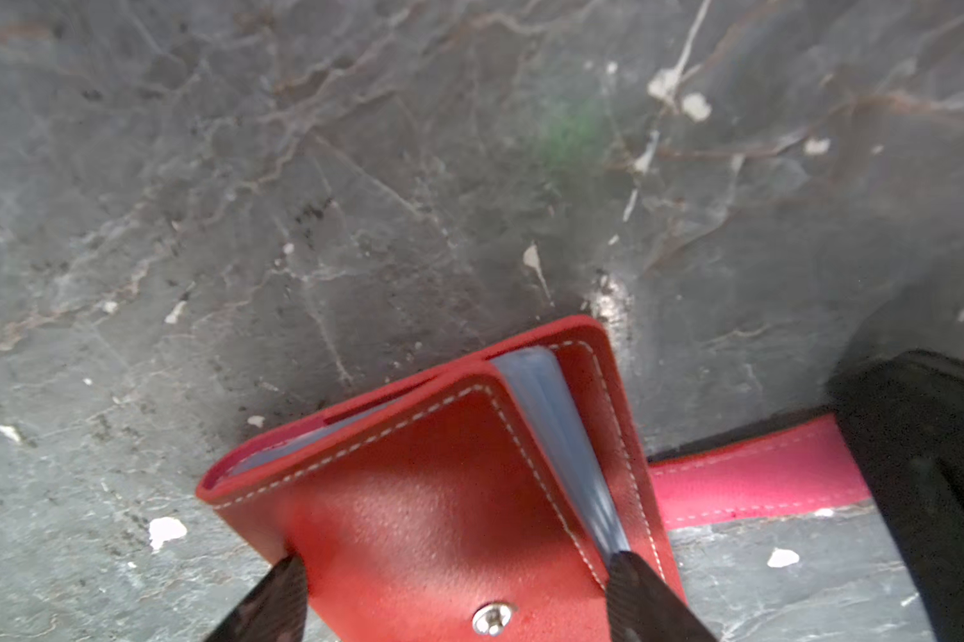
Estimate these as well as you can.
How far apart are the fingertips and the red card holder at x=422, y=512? 23 millimetres
